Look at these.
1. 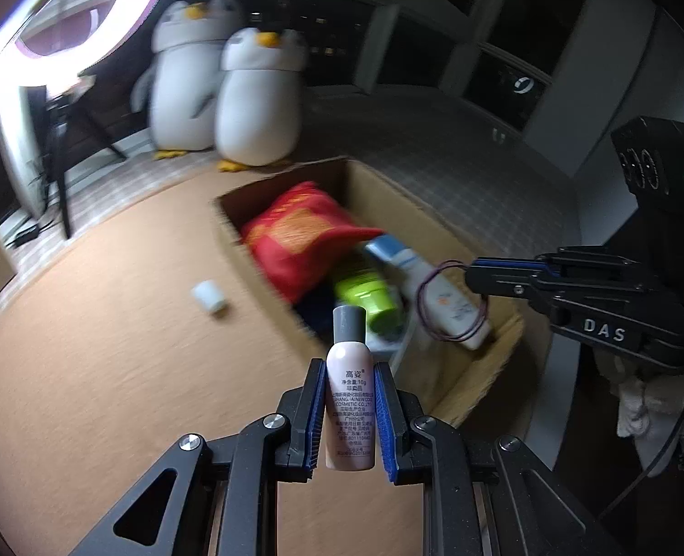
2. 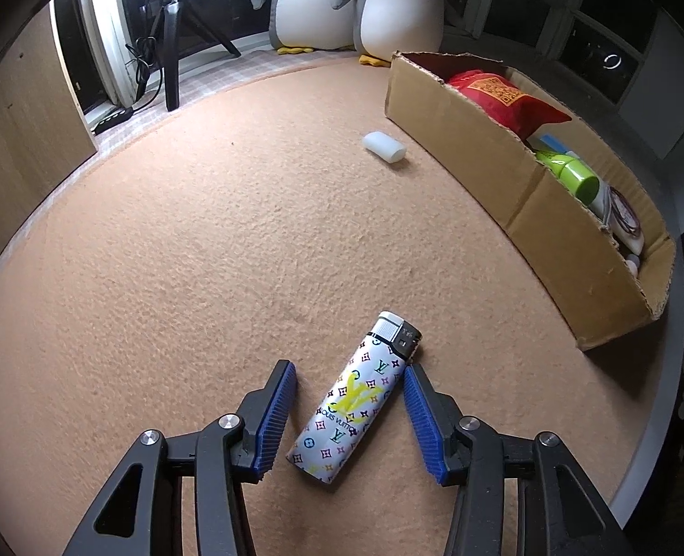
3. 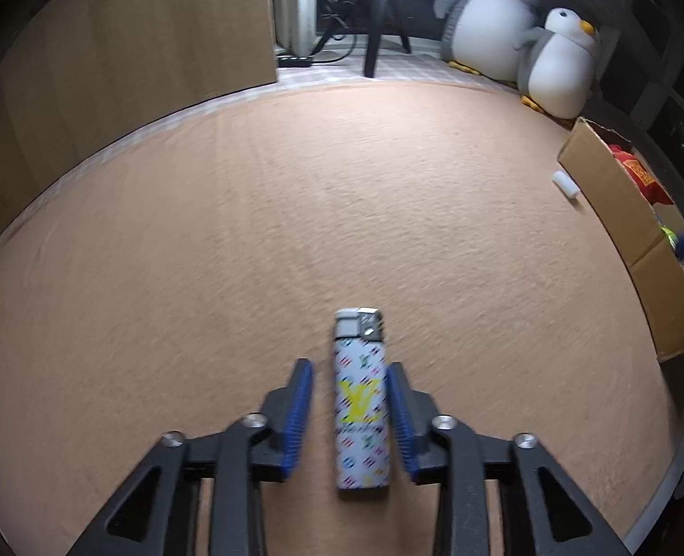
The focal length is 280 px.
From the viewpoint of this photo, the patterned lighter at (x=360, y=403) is 10.9 centimeters away.
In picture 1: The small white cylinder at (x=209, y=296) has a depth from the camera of 22.5 centimeters.
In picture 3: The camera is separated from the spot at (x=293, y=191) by 17.9 centimeters.
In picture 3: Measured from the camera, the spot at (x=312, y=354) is 13.0 centimeters away.
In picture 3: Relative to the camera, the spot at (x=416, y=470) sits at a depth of 6.3 centimeters.
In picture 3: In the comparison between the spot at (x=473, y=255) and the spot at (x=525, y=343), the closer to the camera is the spot at (x=525, y=343).
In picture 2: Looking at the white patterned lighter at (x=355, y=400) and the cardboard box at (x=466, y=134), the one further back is the cardboard box.
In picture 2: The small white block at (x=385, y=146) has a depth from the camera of 18.6 centimeters.
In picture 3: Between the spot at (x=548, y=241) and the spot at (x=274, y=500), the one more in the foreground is the spot at (x=274, y=500).
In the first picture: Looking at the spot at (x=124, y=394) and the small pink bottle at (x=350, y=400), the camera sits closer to the small pink bottle at (x=350, y=400).
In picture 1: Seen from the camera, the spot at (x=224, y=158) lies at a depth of 35.1 centimeters.
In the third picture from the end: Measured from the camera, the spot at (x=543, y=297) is 10.8 centimeters away.
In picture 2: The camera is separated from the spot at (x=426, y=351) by 13.0 centimeters.
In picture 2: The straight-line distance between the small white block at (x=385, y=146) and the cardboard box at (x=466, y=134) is 5.9 centimeters.
